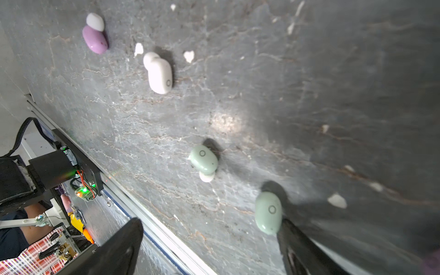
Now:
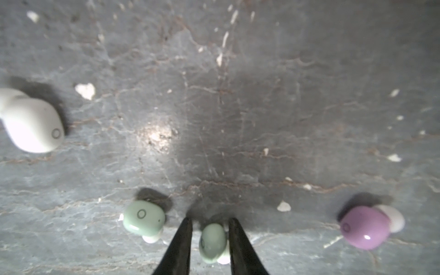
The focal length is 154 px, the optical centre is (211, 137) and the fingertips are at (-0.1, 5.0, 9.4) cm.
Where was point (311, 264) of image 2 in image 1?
out of view
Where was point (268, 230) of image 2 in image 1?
[312, 221]
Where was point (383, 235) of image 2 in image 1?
out of view
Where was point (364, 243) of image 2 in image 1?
out of view
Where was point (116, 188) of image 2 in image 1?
[191, 133]
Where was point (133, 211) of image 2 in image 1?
[197, 149]
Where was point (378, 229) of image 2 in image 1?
out of view
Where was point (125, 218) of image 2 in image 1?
[191, 155]
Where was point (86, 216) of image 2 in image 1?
[170, 149]
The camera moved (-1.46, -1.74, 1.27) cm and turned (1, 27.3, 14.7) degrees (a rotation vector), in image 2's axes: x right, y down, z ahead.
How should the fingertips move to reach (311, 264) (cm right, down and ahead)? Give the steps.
In image 1: out of view, so can't triangulate
Estimated depth: about 10.8 cm
Right of the camera: about 7.1 cm
Down from the camera: about 8.3 cm
Offset = (right, down, depth) - fingertips = (7.1, 8.3, 10.8) - (-0.1, 5.0, 9.4) = (7.2, 3.3, 1.4) cm
Between the fingers? no
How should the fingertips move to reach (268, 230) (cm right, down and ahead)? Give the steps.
In image 1: (312, 221)
Lens distortion: small
With the camera's turn undone = (312, 221) rotated by (-1, -27.3, -14.7) degrees = (242, 194)
Shift in y = 194 - 230 = -36 px
Pixels from centre = 194 - 137 = 57 px
Depth = (focal length * move down - pixels from centre * move ahead) / shift = (154 * (-1.74) - 57 * 1.27) / (-36) = (-267.96 - 72.39) / (-36) = -340.35 / (-36) = 9.5 cm
Right of the camera: about 3.6 cm
Down from the camera: about 5.3 cm
Offset = (right, down, depth) - fingertips = (3.6, 5.3, 9.5) - (-0.1, 5.0, 9.4) = (3.7, 0.3, 0.1) cm
Between the fingers? maybe
